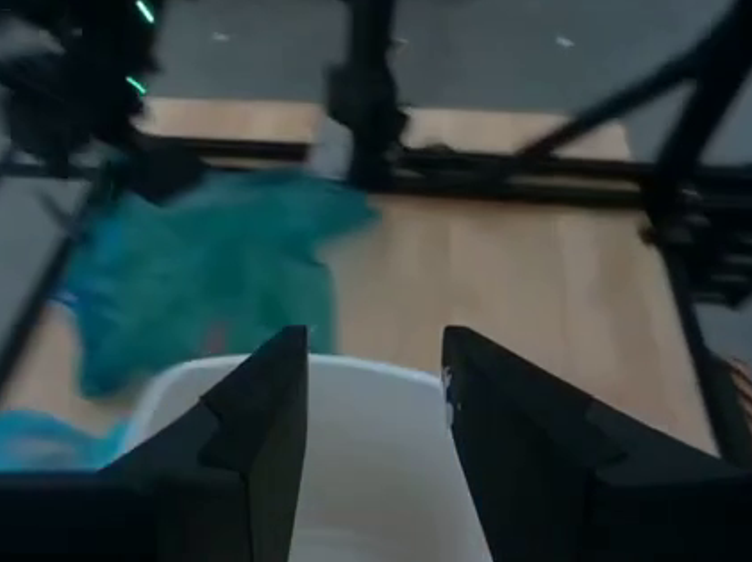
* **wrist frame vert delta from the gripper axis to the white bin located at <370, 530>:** Down 12.3 inches
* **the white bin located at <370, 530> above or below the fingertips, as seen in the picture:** Below
